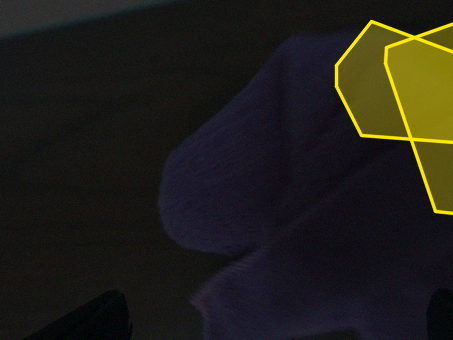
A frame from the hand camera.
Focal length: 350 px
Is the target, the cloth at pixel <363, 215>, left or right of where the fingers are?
right
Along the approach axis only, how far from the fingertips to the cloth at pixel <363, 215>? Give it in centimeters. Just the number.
7.0
